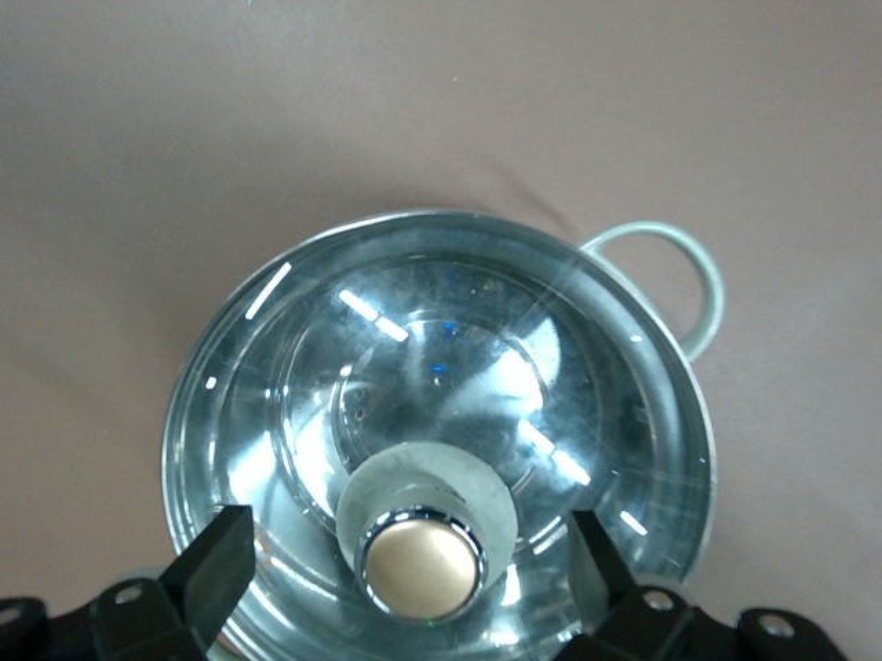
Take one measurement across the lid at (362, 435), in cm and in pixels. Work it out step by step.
True size ≈ 23.1 cm
Endpoints: (164, 435), (710, 435)
Size in the image = 710 - 164 = 546 px
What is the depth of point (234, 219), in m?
0.35
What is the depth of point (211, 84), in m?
0.34
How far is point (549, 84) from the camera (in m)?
0.33
